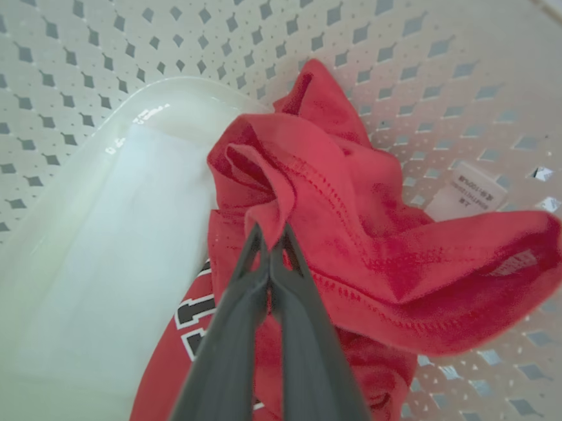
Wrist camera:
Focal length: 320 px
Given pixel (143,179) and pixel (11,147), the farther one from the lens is pixel (143,179).
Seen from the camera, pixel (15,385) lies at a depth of 12.9cm.
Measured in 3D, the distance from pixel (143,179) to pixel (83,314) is 7.4cm.
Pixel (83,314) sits 14.5cm from the camera.
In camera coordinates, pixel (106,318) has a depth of 14.8cm.
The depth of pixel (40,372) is 13.4cm.
